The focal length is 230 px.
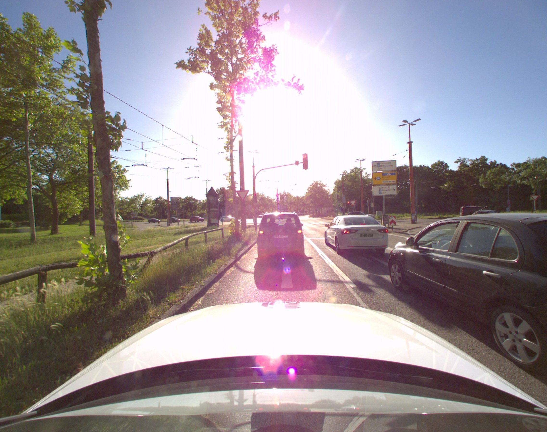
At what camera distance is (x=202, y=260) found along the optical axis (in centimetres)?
699

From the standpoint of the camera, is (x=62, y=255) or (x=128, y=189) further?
(x=128, y=189)

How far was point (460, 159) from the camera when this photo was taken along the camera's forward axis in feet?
204

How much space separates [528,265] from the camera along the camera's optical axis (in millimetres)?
2311

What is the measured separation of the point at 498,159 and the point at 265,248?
7480cm

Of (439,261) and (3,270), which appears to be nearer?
(439,261)

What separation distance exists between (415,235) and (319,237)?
429 inches

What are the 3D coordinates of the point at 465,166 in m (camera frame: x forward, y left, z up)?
(59.80, -49.92, 12.62)

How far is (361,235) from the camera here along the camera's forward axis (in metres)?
8.13

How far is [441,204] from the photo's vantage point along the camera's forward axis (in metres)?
61.3

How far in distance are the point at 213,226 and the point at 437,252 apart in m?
24.9

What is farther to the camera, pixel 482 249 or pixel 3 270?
pixel 3 270

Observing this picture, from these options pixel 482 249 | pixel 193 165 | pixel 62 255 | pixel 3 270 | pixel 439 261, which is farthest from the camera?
pixel 193 165

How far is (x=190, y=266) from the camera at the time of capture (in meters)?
6.22

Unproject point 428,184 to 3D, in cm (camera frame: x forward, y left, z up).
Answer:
(5879, -3954, 791)

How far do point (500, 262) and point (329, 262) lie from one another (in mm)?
4815

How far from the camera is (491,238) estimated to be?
273 cm

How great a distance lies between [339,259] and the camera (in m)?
7.96

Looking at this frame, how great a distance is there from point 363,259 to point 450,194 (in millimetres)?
70554

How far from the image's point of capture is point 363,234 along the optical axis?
8152mm

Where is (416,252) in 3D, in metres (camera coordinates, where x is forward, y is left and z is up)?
(3.98, -2.46, -0.62)

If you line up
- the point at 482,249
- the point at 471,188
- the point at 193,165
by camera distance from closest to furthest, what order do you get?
the point at 482,249 → the point at 193,165 → the point at 471,188

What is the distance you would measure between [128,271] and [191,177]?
1982cm
